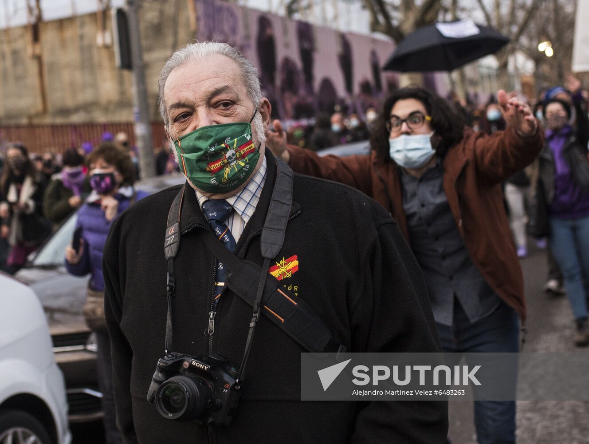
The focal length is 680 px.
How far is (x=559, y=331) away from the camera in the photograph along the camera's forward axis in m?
6.39

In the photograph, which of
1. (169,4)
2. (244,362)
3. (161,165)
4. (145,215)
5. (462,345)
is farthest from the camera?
(169,4)

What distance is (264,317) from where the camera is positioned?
1.89m

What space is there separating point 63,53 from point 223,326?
25432 millimetres

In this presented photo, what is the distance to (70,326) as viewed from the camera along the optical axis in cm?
508

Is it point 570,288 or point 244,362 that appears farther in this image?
point 570,288

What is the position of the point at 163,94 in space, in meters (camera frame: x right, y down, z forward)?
(-0.41, -0.40, 2.14)

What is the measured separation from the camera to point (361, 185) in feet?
11.7

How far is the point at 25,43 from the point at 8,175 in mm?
19323

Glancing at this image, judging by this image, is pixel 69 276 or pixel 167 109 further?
pixel 69 276

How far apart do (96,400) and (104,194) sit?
4.97 feet

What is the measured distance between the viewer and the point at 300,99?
23.0m

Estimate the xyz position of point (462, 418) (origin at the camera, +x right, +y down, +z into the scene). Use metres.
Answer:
(1.17, 1.37, 4.79)

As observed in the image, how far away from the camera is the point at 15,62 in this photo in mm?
26156

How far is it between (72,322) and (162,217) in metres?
3.30

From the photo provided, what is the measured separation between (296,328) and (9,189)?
788cm

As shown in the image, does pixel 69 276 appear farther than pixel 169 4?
No

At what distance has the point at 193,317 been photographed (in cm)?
197

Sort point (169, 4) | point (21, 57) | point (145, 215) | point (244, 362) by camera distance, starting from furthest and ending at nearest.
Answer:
point (21, 57) > point (169, 4) > point (145, 215) > point (244, 362)

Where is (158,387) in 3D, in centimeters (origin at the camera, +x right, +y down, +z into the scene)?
(-37, 45, 187)

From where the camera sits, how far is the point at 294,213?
1997 mm

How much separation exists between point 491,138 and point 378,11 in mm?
13880

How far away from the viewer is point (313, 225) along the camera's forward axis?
6.53 feet
